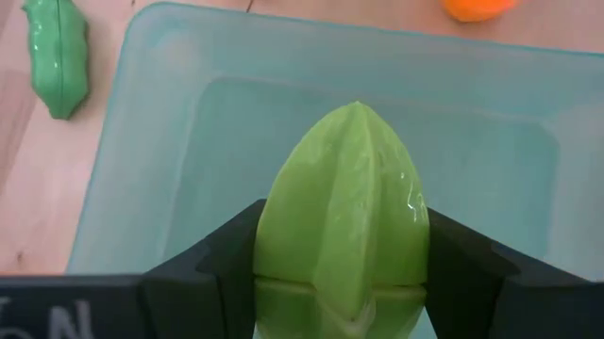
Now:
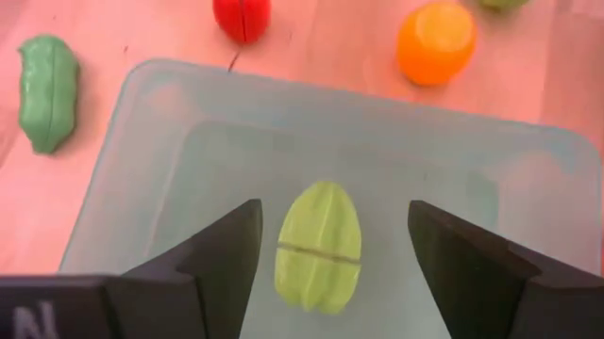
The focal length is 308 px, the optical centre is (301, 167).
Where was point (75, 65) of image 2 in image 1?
[84, 22]
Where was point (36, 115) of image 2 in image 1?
[47, 78]
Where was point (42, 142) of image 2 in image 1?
[58, 107]
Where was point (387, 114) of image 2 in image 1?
[424, 57]
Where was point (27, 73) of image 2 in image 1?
[34, 33]
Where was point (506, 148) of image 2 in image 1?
[572, 90]
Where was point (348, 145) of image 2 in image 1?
[379, 95]
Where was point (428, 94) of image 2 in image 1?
[475, 31]
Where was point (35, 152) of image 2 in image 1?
[52, 117]
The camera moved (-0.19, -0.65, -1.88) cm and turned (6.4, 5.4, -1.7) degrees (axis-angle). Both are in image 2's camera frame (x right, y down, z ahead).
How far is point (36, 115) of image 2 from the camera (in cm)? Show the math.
Match in image 1: (47, 78)
Lens distortion: small
Corrected for the turn = (47, 78) rotated by (-6.4, -5.4, 1.7) degrees = (5, 100)
Parallax in x = 5 - 36 = -31 px
Pixels from centre = 5 - 301 = -296 px
Depth = (focal length * move right - pixels from centre * move ahead) / parallax = (308 * (-0.19) - (-296) * (-1.88)) / (-31) = (-58.52 - 556.48) / (-31) = -615 / (-31) = 19.8 cm
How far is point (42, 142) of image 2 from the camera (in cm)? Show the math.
Match in image 1: (58, 107)
Lens distortion: small
Corrected for the turn = (58, 107) rotated by (-6.4, -5.4, 1.7) degrees = (14, 131)
Parallax in x = 14 - 42 = -28 px
Pixels from centre = 14 - 301 = -287 px
Depth = (focal length * move right - pixels from centre * move ahead) / parallax = (308 * (-0.19) - (-287) * (-1.88)) / (-28) = (-58.52 - 539.56) / (-28) = -598.08 / (-28) = 21.4 cm
